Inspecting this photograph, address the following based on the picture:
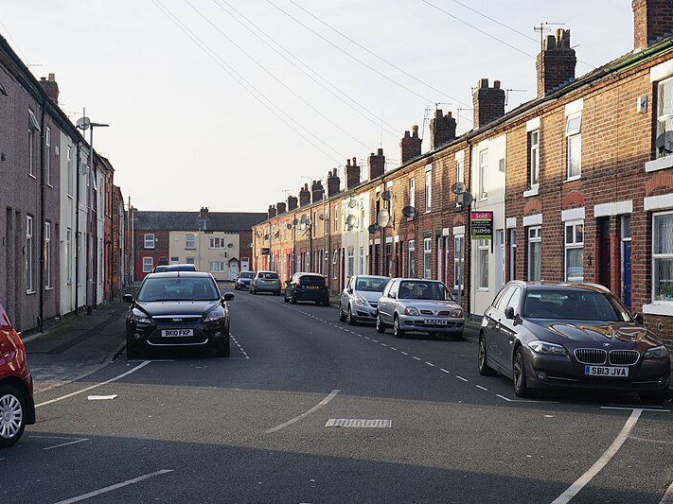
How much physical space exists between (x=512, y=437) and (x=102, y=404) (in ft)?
17.4

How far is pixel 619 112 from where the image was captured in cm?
2002

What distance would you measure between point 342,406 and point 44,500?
5.26 metres

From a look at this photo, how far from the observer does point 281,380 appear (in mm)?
13945

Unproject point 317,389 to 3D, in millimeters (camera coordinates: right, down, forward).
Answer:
(-277, 2006, 12969)

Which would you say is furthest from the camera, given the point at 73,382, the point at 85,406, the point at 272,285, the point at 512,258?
the point at 272,285

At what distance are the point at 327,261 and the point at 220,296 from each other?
43525 mm

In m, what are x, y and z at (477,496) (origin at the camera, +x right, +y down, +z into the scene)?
(1.07, 1.85, 6.71)

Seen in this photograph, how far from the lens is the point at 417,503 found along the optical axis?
21.3ft

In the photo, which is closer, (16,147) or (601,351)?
(601,351)

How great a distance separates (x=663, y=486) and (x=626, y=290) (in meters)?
13.3

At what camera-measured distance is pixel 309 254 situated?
68.3m

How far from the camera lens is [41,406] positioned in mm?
11264

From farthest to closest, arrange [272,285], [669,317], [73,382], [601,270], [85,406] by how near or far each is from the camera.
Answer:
[272,285] > [601,270] > [669,317] > [73,382] > [85,406]

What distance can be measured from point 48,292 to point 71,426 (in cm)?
1695

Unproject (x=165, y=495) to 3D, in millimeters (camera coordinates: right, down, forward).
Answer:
(-1281, 1826, 6632)

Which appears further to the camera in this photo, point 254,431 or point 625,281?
point 625,281

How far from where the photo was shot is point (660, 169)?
58.7 feet

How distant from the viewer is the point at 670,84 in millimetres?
18113

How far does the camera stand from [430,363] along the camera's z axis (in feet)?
55.9

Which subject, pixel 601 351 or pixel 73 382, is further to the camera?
pixel 73 382

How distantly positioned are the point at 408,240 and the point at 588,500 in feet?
110

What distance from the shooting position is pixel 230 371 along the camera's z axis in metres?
15.2
